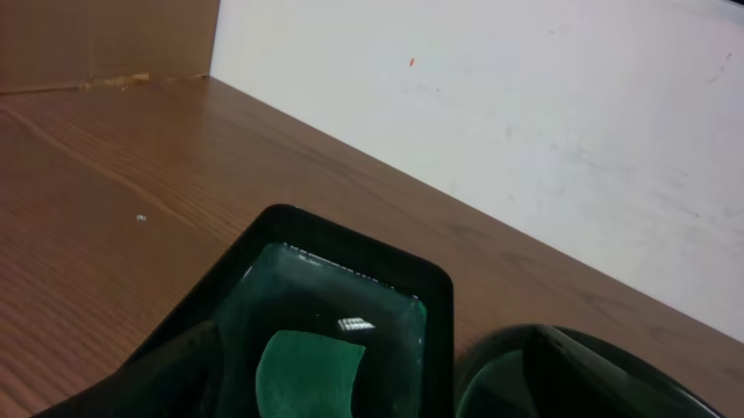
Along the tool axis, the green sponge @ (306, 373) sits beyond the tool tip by 10.3 centimetres.
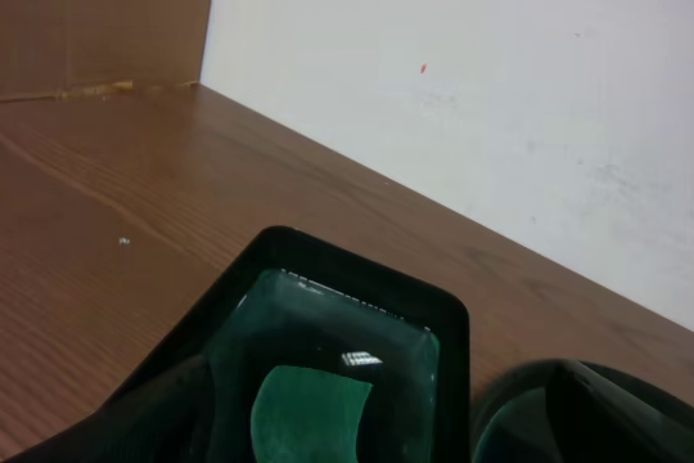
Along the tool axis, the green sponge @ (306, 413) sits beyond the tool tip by 10.3 centimetres.
